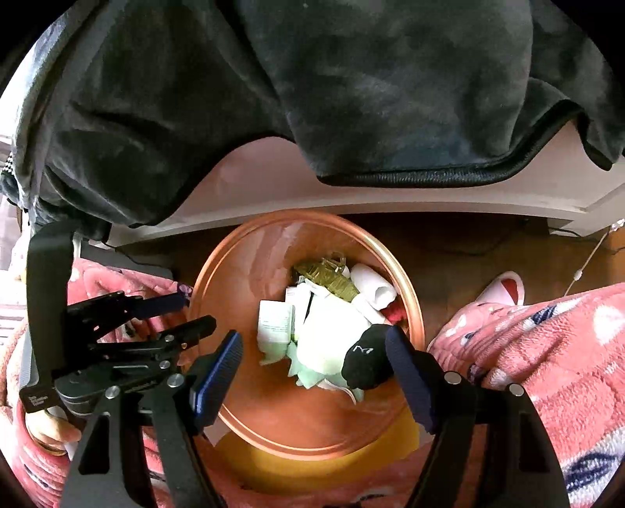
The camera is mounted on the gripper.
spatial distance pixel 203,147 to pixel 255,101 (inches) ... 3
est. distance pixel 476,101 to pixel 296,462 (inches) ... 13
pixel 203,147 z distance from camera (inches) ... 6
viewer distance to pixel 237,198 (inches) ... 13
